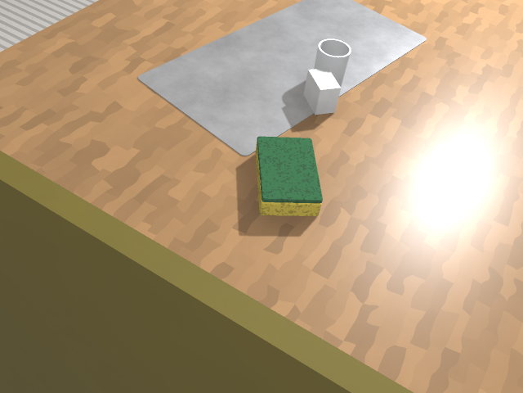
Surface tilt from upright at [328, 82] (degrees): 90 deg
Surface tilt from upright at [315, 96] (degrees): 1 deg
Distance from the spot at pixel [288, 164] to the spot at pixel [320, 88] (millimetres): 150 millimetres
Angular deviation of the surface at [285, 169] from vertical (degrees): 90 deg
